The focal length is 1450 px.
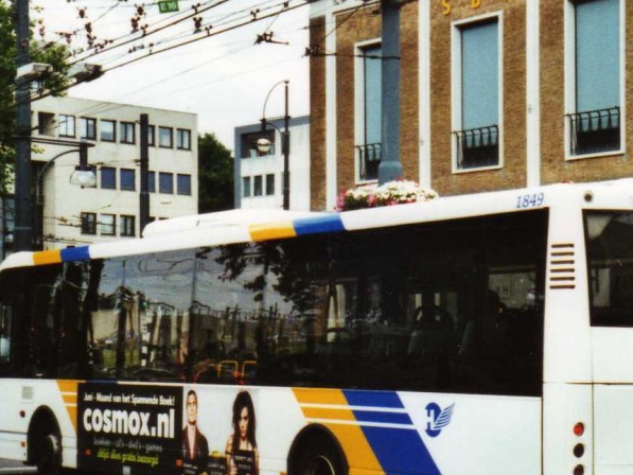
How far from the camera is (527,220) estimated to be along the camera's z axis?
1024cm

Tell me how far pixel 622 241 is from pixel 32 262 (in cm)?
926

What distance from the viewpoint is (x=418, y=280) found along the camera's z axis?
11198mm

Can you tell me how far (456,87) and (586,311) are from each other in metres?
20.3

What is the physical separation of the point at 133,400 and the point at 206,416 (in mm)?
1509

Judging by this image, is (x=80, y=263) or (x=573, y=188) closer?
(x=573, y=188)

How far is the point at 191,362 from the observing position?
1425cm

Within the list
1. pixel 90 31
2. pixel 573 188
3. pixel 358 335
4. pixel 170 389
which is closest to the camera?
pixel 573 188

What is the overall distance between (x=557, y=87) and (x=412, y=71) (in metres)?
4.00

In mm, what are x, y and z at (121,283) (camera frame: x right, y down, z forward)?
(-2066, 491, 15529)

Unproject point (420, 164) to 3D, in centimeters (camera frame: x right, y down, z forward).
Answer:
(220, -153, 3070)

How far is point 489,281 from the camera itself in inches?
414

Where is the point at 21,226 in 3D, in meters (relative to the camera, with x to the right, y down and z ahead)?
(-4.93, -0.18, 24.61)

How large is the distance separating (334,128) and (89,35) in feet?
41.3

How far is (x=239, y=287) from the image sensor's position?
44.3 ft

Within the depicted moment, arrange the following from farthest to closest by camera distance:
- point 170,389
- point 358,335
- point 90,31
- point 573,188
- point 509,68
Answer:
point 509,68 > point 90,31 > point 170,389 > point 358,335 > point 573,188

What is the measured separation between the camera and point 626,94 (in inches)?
1049

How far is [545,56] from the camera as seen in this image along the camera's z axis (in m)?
28.0

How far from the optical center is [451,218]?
1099cm

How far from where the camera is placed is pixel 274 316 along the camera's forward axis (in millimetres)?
12966

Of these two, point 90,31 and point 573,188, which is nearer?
point 573,188

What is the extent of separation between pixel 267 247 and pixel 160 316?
203 cm

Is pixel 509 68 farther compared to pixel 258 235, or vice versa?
pixel 509 68
